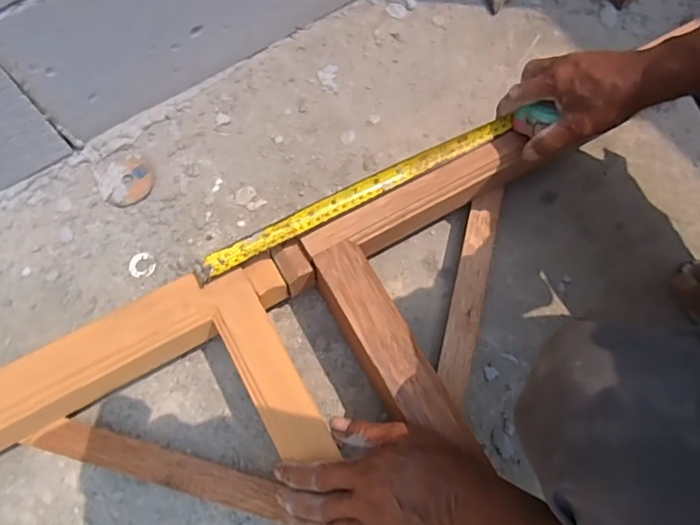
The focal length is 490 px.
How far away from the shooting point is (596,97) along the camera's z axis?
439mm

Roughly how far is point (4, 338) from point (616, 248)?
2.413 feet

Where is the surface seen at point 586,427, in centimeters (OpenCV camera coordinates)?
(12.3, 8.6, 26.1)

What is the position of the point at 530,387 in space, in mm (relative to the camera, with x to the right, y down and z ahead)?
(108, 75, 299)

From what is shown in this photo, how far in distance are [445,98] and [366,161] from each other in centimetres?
14.9

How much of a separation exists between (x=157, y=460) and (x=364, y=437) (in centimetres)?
21.4

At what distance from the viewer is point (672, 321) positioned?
0.58 metres

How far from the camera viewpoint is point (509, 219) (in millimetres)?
627

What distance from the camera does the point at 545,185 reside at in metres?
0.65

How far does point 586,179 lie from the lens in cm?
66.0

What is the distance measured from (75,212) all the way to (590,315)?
639mm

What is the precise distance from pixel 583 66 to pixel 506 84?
26.1 centimetres

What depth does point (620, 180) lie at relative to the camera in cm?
66.5

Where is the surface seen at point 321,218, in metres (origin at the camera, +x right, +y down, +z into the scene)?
(-0.028, -0.044, 0.493)

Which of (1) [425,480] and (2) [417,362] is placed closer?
(1) [425,480]

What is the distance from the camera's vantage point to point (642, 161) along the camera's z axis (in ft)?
2.23

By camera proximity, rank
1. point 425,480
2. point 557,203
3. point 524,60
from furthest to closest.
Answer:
point 524,60
point 557,203
point 425,480

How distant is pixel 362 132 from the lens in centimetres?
65.9

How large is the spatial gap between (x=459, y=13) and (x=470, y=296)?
0.44 metres

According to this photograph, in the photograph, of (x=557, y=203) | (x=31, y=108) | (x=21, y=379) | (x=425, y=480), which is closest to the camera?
(x=425, y=480)

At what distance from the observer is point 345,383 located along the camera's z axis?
556mm

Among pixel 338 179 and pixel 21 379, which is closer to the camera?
pixel 21 379
